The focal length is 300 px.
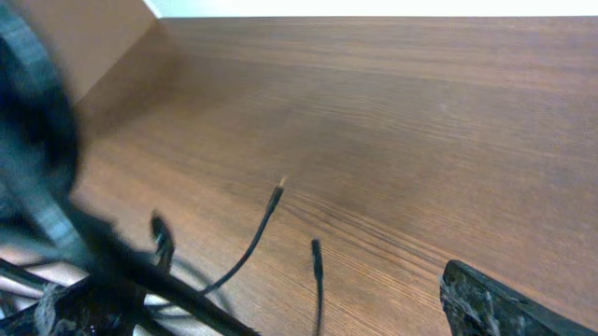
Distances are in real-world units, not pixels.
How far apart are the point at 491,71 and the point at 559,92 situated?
0.082 m

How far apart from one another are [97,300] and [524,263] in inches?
13.68

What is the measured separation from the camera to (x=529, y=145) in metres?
0.345

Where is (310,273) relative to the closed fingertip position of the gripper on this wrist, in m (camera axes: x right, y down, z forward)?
(0.017, 0.090, 0.260)

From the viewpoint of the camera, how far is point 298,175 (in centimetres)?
43.8

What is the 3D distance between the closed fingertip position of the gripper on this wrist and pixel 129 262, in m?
0.050

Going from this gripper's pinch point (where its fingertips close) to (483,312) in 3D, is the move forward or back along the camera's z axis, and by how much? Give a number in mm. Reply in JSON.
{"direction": "back", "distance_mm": 18}

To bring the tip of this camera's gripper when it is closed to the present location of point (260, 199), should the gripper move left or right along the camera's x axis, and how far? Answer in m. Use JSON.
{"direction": "left", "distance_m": 0.052}

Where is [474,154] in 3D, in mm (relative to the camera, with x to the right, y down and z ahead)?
(213, -15, 362)

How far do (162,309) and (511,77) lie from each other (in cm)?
55.5

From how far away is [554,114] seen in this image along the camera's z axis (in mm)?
353

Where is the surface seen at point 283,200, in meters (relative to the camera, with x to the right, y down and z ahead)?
(-0.018, 0.047, 0.423)

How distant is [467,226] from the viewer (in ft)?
1.058

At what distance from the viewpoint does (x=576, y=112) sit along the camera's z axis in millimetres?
347

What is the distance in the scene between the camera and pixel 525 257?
0.290 m

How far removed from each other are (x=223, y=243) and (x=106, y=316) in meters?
0.353

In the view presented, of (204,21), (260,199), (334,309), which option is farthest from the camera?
(204,21)

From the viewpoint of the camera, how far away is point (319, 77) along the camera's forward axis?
53.4 cm

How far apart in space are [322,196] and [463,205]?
0.545 feet

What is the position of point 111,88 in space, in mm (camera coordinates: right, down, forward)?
(-495, -210, 806)

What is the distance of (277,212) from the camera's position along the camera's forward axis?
0.415 m

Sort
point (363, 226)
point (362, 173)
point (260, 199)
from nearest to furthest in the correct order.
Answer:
point (363, 226)
point (362, 173)
point (260, 199)

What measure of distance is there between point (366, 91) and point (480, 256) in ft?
0.922

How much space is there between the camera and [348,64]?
0.526 m

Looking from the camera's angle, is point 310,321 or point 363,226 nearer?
point 310,321

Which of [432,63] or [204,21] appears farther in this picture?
[204,21]

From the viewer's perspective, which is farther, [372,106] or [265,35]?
[265,35]
